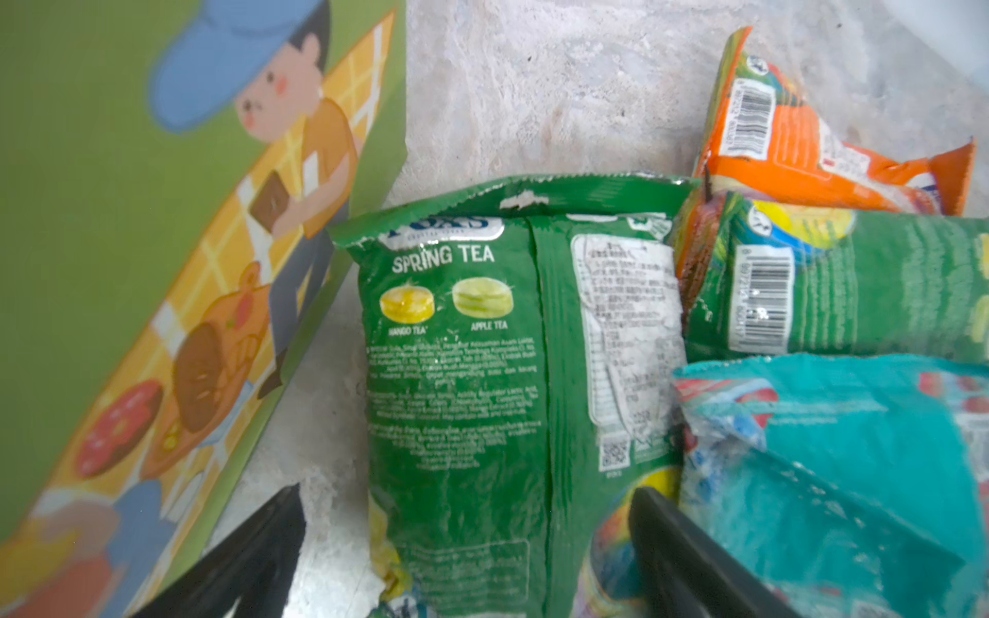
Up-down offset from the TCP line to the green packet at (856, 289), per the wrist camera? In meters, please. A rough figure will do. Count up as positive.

+0.04

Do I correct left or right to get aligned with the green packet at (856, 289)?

right

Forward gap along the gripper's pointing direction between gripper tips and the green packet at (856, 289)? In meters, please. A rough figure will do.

0.05

